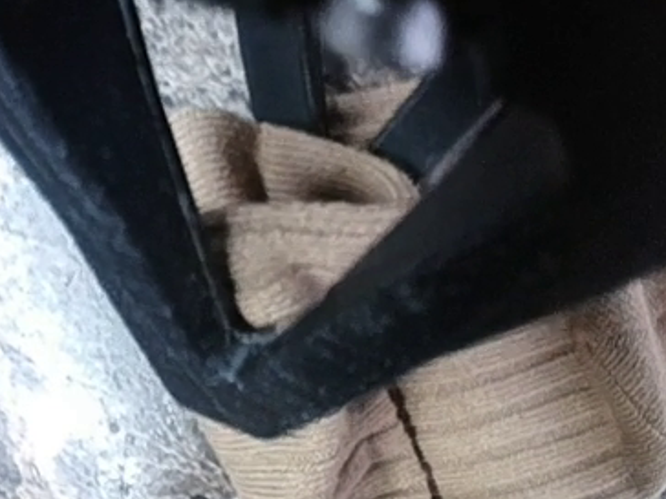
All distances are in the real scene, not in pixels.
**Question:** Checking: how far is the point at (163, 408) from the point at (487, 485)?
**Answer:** About 5.7 cm

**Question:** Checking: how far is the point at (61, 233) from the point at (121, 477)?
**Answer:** About 4.6 cm

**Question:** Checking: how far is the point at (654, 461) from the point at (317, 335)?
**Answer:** About 8.0 cm

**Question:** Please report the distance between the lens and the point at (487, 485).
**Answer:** About 9.9 cm

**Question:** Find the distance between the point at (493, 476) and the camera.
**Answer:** About 9.9 cm

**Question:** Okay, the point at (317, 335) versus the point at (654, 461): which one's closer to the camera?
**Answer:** The point at (317, 335)

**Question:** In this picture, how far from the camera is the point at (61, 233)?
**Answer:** About 10.2 cm

